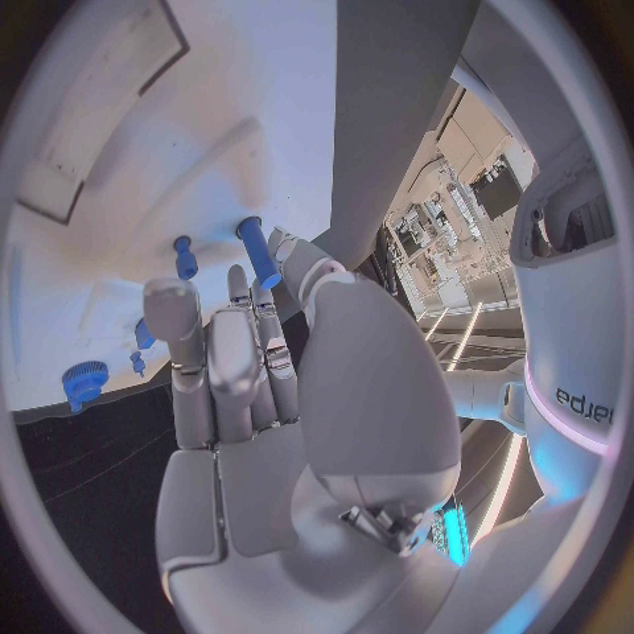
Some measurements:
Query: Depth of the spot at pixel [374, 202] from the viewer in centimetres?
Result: 24.5
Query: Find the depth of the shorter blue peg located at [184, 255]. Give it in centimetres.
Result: 8.9
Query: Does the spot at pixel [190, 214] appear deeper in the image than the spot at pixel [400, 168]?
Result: No
